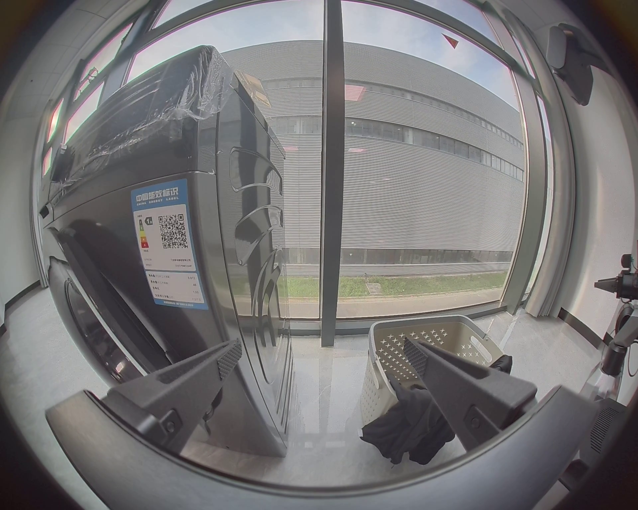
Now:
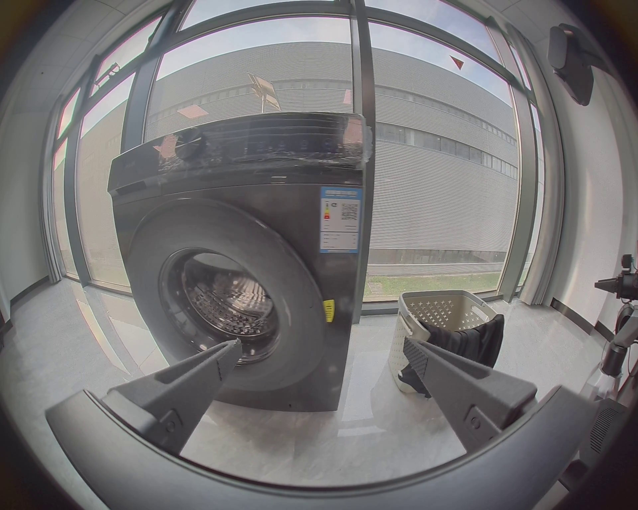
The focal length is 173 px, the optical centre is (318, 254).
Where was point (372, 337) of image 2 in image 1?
[346, 365]
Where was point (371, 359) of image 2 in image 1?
[340, 393]
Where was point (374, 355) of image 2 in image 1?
[344, 389]
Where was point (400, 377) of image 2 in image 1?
[361, 434]
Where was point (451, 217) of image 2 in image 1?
[448, 218]
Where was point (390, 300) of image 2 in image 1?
[374, 317]
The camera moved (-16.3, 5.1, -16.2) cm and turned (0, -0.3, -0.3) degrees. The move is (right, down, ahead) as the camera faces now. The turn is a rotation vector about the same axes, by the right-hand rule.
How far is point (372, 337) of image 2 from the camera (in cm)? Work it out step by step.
Same point in image 1: (346, 365)
Lens distortion: too large to triangulate
Depth ~ 85.3 cm
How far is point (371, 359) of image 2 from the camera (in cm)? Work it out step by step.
Same point in image 1: (340, 393)
Lens distortion: too large to triangulate
Depth ~ 71.8 cm
